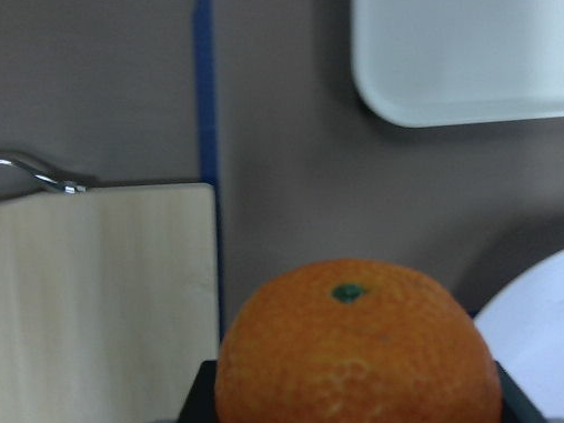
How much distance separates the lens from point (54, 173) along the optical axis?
253 mm

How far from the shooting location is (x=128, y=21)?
24.4 cm

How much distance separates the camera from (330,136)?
0.27 meters

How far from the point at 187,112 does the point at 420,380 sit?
18.6 cm

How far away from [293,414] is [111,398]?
0.635 ft

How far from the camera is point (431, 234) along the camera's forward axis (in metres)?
0.29

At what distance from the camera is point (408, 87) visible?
0.866 feet

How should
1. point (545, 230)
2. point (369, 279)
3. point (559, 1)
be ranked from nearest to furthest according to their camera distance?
point (369, 279) → point (559, 1) → point (545, 230)

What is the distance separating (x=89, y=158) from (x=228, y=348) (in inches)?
6.30

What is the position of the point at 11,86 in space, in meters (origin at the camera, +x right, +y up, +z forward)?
(-0.125, 0.058, 0.243)

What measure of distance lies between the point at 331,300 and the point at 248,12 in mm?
175

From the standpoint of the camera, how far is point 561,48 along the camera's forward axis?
0.27 metres

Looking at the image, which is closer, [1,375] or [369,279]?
[369,279]

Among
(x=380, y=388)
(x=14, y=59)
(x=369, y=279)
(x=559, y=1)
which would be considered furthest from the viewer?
(x=559, y=1)

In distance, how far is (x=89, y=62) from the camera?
0.24 m

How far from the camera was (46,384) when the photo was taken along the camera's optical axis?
0.862 ft

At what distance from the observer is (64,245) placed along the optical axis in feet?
0.83

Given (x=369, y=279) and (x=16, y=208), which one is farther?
(x=16, y=208)

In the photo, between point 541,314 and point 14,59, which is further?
point 541,314

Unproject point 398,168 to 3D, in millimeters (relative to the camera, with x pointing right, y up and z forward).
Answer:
(63, 23, 276)

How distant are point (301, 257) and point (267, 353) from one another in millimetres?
164

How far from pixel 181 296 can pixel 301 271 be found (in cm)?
13.8

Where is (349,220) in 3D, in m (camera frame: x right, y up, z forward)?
(0.036, -0.005, 0.278)
